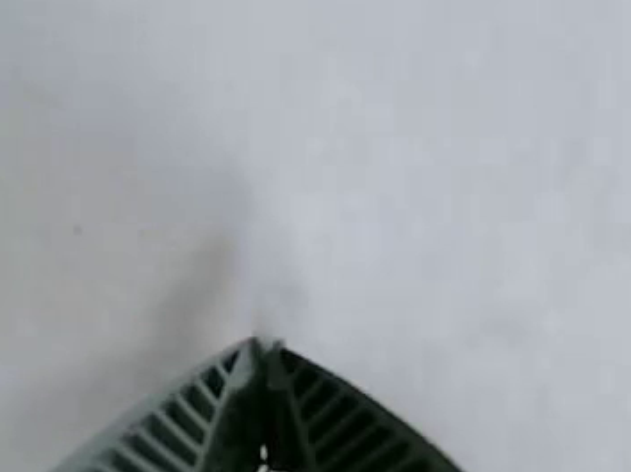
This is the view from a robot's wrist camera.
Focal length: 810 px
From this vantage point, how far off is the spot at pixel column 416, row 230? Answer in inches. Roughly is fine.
5

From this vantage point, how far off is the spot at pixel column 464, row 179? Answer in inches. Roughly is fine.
5

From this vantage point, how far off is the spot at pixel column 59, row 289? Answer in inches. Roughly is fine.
5

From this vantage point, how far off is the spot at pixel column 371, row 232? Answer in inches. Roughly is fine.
5

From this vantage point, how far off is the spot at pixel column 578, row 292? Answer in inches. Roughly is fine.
5

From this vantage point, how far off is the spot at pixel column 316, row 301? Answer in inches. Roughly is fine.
5

